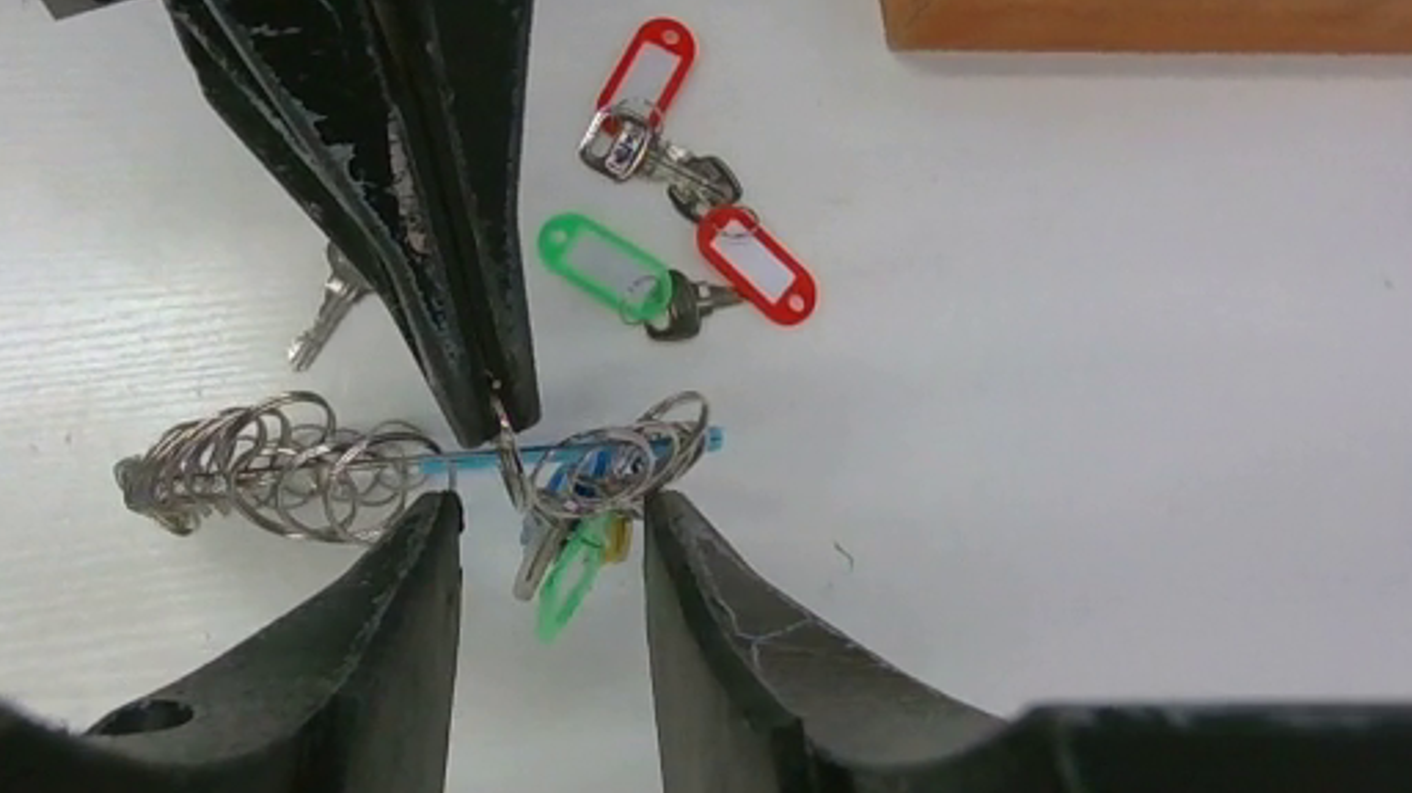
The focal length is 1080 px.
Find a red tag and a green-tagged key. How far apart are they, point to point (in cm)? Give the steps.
Red tag: at (741, 249), depth ≈ 36.3 cm
Green-tagged key: at (582, 249), depth ≈ 35.6 cm
Gap in the image plane ≈ 5.4 cm
Depth gap = 36.3 - 35.6 = 0.7 cm
Straight-line distance = √(gap in the image plane² + depth gap²) = √(5.4² + 0.7²) = 5.4 cm
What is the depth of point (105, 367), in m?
0.326
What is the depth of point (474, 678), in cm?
32.3
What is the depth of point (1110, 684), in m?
0.354
